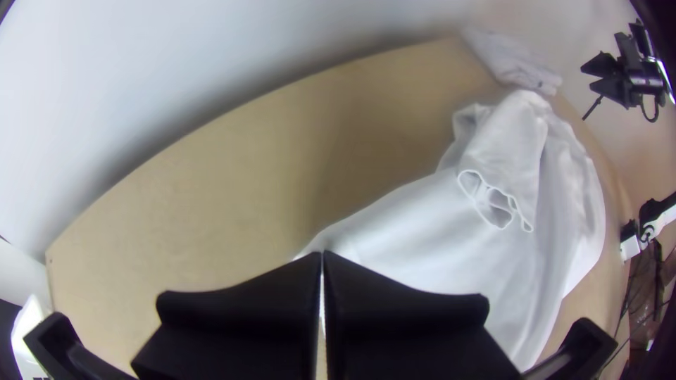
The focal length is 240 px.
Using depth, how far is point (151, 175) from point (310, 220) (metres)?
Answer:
0.209 metres
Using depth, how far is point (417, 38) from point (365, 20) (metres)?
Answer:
0.278 metres
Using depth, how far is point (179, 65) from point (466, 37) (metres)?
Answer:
0.612 metres
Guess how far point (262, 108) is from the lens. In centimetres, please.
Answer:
29.4 centimetres
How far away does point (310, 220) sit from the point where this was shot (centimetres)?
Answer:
22.8 centimetres
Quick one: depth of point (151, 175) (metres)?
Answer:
0.250 metres
